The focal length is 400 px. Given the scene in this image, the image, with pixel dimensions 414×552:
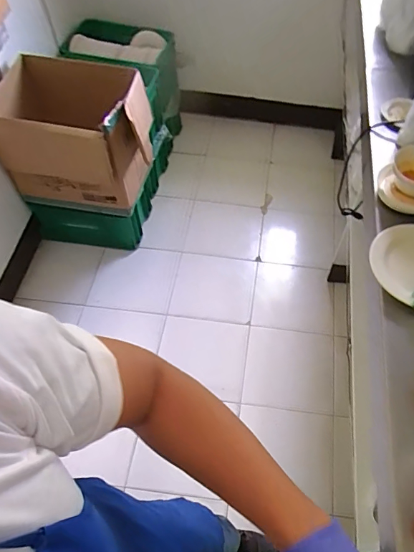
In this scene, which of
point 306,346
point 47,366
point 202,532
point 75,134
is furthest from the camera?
point 306,346

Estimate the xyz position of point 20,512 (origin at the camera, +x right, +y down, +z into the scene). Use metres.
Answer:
(-0.102, 0.129, 0.202)

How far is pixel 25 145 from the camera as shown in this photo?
1554mm

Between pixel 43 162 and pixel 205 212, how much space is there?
81.0 centimetres

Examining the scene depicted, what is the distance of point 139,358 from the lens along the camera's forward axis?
39.7 centimetres

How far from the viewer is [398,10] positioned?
4.490 ft

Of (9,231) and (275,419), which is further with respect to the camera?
(9,231)

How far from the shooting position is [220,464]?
344mm

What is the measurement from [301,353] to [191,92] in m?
1.607

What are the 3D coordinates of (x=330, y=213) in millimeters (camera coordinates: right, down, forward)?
(712, -327, 2331)

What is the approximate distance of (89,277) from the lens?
193.8 cm

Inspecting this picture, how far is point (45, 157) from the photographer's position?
1.575m

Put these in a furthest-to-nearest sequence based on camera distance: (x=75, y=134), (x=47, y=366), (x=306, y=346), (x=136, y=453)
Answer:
(x=306, y=346) > (x=75, y=134) > (x=136, y=453) > (x=47, y=366)

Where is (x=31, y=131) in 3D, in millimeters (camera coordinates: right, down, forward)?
(-581, -455, 1517)

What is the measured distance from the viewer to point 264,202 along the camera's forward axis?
2.206m

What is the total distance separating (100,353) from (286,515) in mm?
207

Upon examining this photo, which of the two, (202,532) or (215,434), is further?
(202,532)

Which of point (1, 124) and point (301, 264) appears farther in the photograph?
point (301, 264)

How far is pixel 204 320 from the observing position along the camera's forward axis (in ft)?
5.781

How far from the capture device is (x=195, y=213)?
2148 mm

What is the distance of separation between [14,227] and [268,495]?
5.984ft

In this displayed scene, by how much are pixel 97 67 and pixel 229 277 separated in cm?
92.5

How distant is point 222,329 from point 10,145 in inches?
40.31
